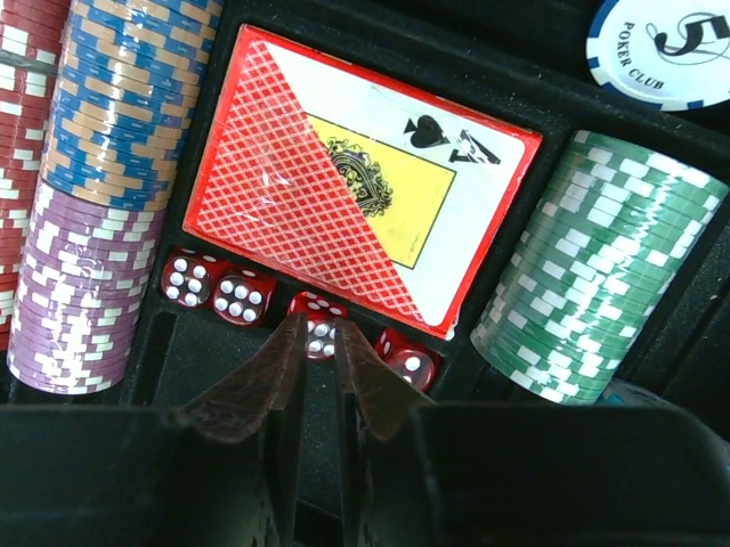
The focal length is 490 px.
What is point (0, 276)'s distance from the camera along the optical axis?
156 mm

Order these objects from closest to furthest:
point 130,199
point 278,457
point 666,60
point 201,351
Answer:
point 278,457 → point 666,60 → point 130,199 → point 201,351

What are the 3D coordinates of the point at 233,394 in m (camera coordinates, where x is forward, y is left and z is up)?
(0.085, 0.023, -0.021)

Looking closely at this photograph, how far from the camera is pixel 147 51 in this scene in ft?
0.414

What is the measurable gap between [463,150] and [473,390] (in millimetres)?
80

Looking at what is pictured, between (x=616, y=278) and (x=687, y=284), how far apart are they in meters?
0.054

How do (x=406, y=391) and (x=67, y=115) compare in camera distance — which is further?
(x=67, y=115)

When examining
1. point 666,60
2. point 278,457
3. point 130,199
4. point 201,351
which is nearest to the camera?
point 278,457

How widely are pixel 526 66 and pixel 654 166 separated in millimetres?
38

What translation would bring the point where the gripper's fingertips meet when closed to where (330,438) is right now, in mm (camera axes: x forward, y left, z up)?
(44, -1, -47)

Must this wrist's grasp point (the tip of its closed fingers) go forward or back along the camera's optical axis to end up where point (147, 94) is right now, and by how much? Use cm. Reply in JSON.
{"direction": "back", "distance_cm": 1.8}

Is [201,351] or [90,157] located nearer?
[90,157]

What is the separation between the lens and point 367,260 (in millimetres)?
152

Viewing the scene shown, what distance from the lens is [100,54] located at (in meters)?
0.124

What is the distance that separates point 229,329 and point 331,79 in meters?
0.097

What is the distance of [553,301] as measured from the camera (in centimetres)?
13.2

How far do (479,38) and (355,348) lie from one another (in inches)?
3.25

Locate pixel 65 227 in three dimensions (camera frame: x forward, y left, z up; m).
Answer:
(0.137, 0.088, 0.014)

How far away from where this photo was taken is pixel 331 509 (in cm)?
20.1

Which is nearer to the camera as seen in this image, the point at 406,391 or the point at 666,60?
the point at 406,391

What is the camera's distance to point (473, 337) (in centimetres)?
15.2

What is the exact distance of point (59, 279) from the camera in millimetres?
142

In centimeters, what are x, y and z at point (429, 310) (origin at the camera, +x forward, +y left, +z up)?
(15.4, -1.9, -1.1)

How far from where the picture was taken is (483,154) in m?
0.140

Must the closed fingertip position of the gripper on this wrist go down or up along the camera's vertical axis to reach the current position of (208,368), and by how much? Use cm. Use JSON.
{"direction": "down", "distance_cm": 2.0}

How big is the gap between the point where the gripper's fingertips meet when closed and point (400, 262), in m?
0.033

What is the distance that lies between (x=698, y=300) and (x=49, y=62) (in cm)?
21.5
